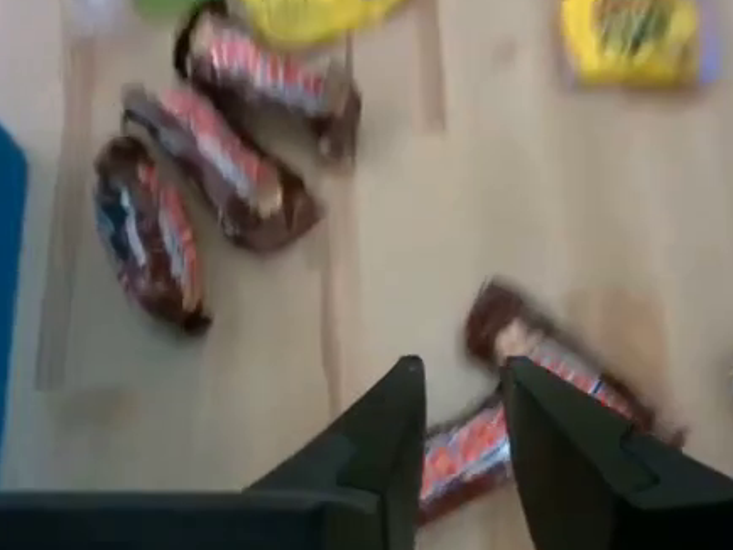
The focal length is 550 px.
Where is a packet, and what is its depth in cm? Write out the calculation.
Position in the image: (144, 226)
Edge pixels: (109, 253), (188, 224)
Apparent size = sqrt((188 - 109)^2 + (253 - 224)^2) = 84 px
Physical size: about 3.1 cm
Depth = focal length * physical size / apparent size = 550 * 3.1 / 84 = 20.3 cm
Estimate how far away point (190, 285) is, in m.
0.208
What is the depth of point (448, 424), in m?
0.207
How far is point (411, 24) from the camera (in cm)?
26.9
